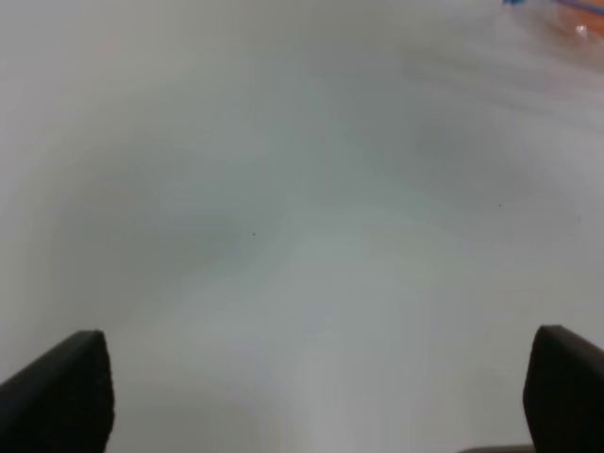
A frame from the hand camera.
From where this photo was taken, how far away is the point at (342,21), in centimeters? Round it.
60 cm
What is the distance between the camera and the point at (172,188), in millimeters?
498 mm
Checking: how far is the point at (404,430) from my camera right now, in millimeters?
401 mm
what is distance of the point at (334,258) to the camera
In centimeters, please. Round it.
47 cm
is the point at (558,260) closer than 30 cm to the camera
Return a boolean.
false
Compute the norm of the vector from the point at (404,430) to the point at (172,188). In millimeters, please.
273 mm
